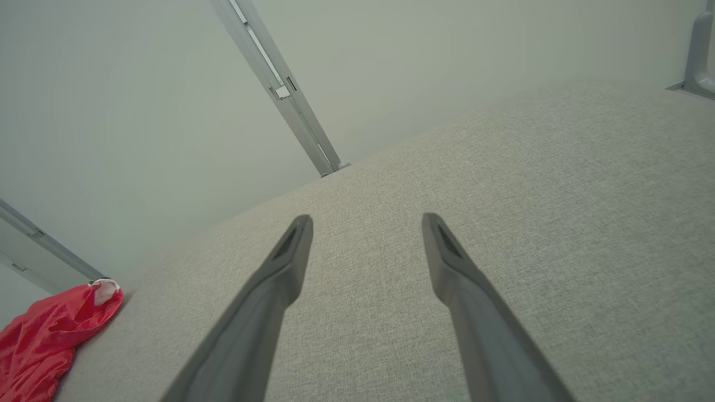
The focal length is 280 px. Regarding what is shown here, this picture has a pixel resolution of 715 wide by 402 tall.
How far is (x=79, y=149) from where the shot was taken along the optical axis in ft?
2.170

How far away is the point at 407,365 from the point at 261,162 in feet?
2.004

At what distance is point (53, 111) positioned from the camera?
0.611m

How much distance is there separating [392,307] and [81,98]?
82.3 centimetres

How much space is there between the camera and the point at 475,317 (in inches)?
2.71

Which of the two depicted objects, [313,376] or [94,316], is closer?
[313,376]

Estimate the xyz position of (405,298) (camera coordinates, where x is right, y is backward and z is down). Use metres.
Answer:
(0.038, -0.212, 0.077)

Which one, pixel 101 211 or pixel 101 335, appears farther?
pixel 101 211

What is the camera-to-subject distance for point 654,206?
188 millimetres

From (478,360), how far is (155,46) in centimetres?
74.8

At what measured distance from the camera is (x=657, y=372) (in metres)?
0.127

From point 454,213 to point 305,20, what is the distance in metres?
0.484

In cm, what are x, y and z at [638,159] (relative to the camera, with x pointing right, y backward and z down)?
(23.9, -22.3, -3.4)

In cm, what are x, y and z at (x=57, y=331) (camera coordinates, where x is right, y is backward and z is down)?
(-40.3, -34.8, 17.8)

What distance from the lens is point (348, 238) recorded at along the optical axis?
0.293 m

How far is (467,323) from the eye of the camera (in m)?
0.069

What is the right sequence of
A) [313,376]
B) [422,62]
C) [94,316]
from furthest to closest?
[422,62]
[94,316]
[313,376]

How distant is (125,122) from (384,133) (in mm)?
610

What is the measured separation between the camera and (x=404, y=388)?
0.557 feet

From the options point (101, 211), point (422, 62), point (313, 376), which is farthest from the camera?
point (101, 211)

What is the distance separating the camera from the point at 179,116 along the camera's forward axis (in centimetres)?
62.8

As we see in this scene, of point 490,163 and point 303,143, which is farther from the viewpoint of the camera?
point 303,143

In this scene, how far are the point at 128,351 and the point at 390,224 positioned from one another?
0.345 metres
